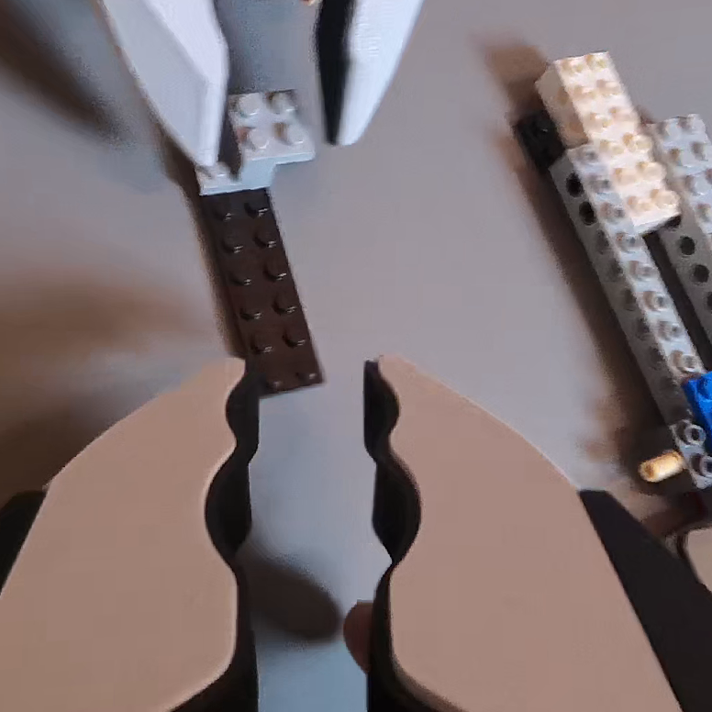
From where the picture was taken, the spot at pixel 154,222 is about 167 mm away.
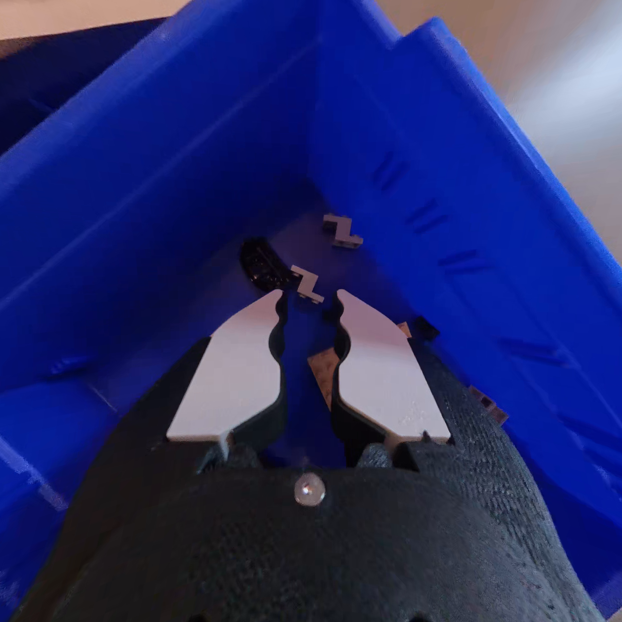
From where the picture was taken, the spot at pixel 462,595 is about 38 mm away.
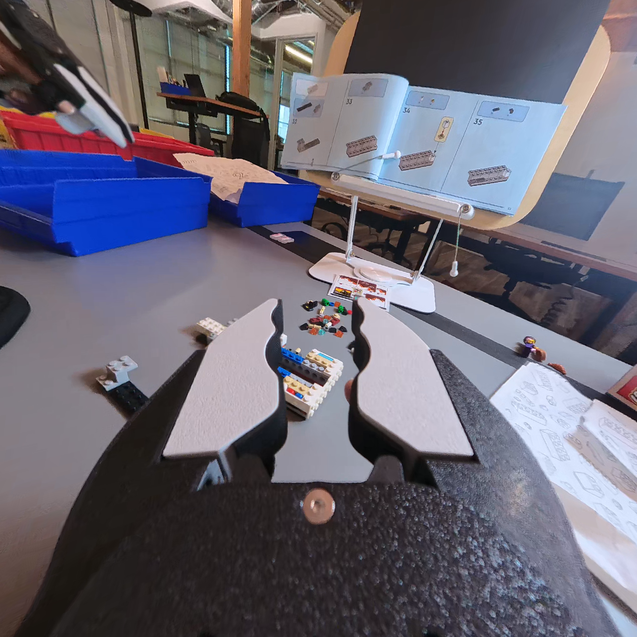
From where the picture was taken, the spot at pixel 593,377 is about 359 mm away.
